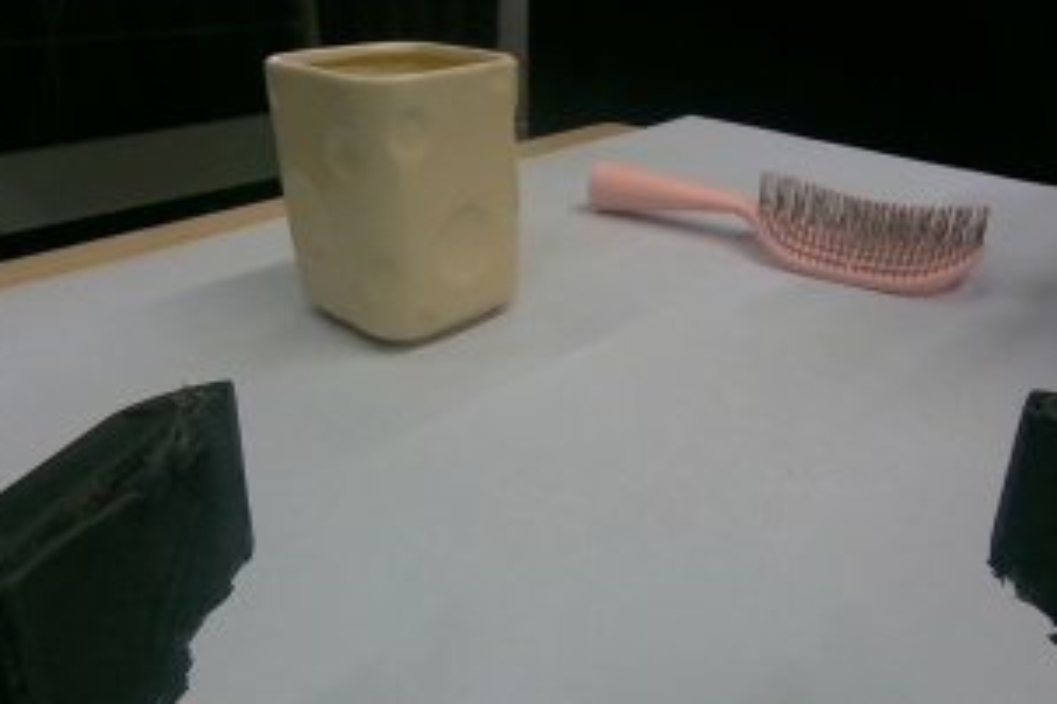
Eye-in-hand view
Q1. Looking at this image, is the cup at x=400, y=183 too wide for a gripper whose fingers open to 0.2 m?
A) No
B) Yes
A1. A)

Q2. In the picture, would the hairbrush at x=824, y=229 be moved right or left to get to the cup at x=400, y=183?
A) left
B) right
A2. A)

Q3. The hairbrush at x=824, y=229 is fixed. To meet it, should the cup at x=400, y=183 go farther from the camera or closer to the camera? Pick one of those two.
A) farther
B) closer
A3. A)

